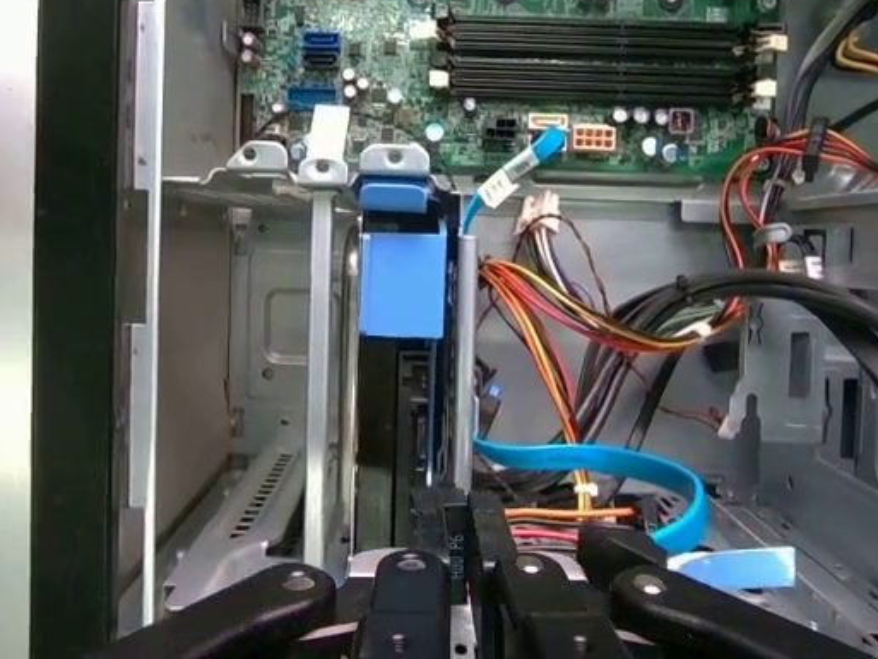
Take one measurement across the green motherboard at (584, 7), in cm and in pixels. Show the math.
Physical size ≈ 24.5 cm
Edges: (242, 7), (779, 7)
Apparent size = 779 − 242 = 537 px
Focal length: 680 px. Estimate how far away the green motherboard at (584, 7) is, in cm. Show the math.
Distance from the camera = focal length × physical size / apparent size = 680 × 24.5 / 537 = 31.0 cm
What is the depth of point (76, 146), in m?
0.15
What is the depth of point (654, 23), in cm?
30.4
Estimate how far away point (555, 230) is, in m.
0.31
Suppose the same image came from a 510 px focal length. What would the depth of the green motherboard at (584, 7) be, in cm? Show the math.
Distance from the camera = focal length × physical size / apparent size = 510 × 24.5 / 537 = 23.3 cm
